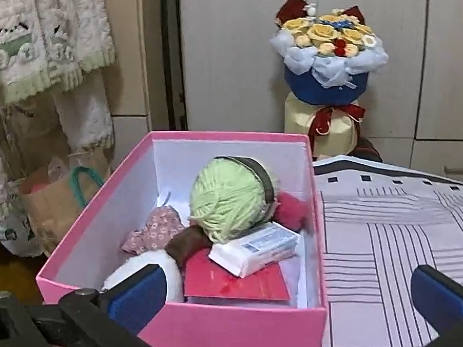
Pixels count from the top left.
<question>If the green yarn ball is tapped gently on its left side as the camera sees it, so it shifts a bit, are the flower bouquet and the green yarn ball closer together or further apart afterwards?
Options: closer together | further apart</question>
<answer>closer together</answer>
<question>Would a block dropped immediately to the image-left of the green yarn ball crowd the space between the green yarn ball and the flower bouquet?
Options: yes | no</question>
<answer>no</answer>
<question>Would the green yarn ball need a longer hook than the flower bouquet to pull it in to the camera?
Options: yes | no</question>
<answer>no</answer>
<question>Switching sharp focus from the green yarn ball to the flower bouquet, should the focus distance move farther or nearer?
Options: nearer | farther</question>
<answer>farther</answer>
